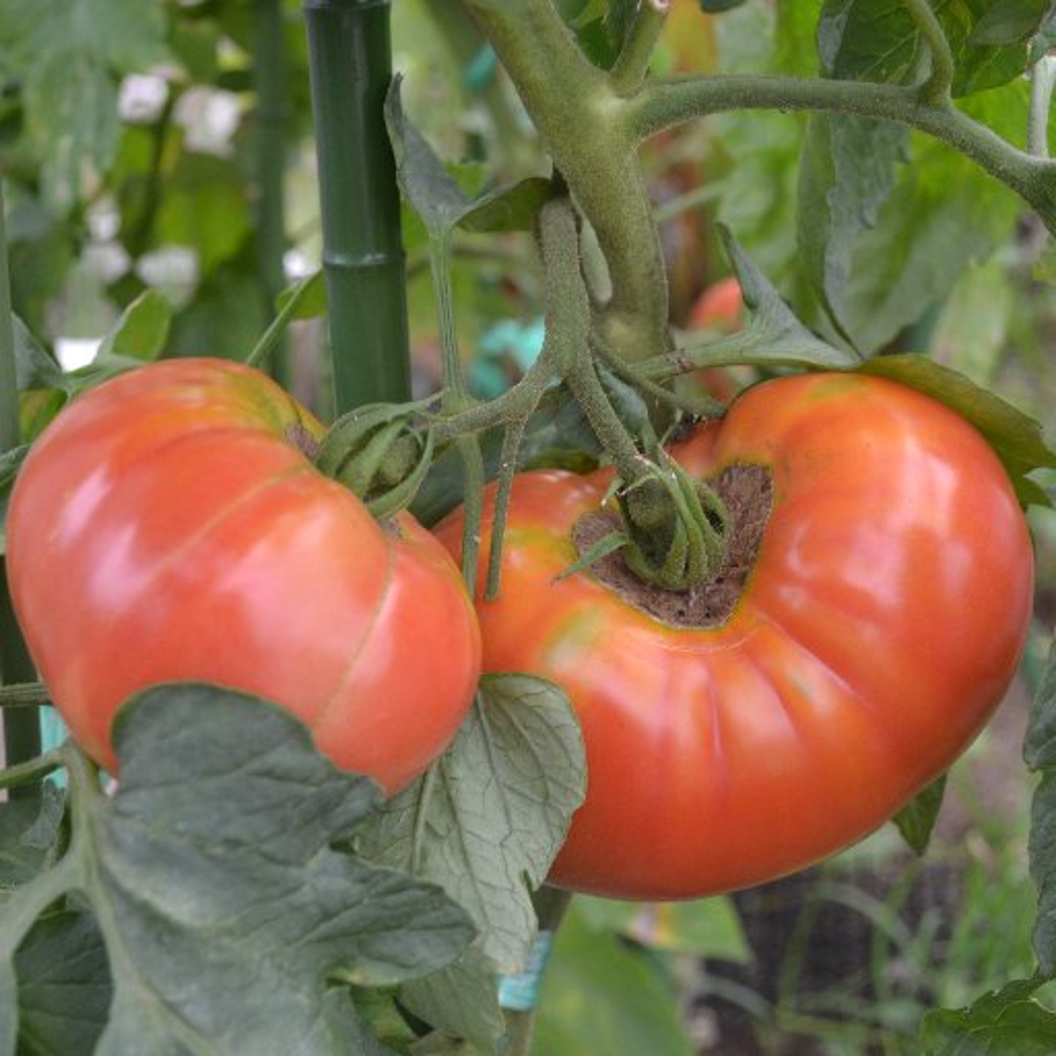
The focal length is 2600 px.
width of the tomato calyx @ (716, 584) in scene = 2.7 centimeters
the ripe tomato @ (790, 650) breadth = 9.9 centimeters
